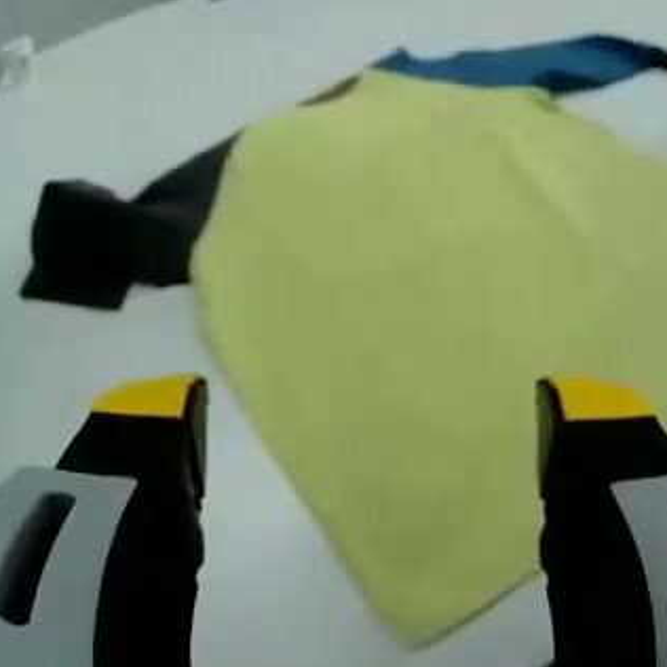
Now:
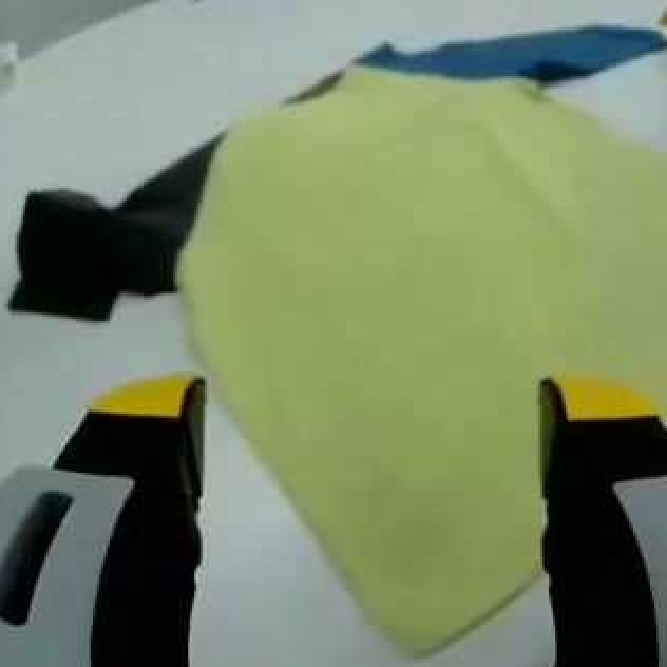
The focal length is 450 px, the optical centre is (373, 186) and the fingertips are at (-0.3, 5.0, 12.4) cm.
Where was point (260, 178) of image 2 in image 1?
[277, 178]
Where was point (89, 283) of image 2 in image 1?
[102, 273]
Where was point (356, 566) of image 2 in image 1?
[363, 561]
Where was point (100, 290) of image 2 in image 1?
[113, 280]
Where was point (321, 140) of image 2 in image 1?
[337, 142]
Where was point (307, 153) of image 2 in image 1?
[322, 153]
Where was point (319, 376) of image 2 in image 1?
[331, 372]
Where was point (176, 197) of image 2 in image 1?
[192, 191]
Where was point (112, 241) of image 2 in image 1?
[128, 232]
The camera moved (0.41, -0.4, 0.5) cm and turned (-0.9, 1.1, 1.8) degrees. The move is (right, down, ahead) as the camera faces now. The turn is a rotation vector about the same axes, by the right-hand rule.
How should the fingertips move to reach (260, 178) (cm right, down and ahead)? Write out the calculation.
In image 1: (277, 178)
Lens distortion: small
Without the rotation = (277, 178) rotated by (0.9, -1.1, -1.8) degrees = (268, 174)
Disparity in x = 268 - 260 = 8 px, too small to triangulate
Estimated depth ≈ 33.1 cm
Right of the camera ≈ -8.5 cm
Down from the camera ≈ -0.6 cm
Offset = (right, down, depth) - fingertips = (-8.5, -0.6, 33.1) - (-0.3, 5.0, 12.4) = (-8.2, -5.6, 20.7) cm
Between the fingers? no
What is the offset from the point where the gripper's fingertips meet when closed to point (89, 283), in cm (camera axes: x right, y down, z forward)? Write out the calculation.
In image 1: (102, 273)
Lens distortion: too large to triangulate
Estimated depth ≈ 26.2 cm
Right of the camera ≈ -19.7 cm
Down from the camera ≈ 6.7 cm
Offset = (right, down, depth) - fingertips = (-19.7, 6.7, 26.2) - (-0.3, 5.0, 12.4) = (-19.4, 1.7, 13.8) cm
Between the fingers? no
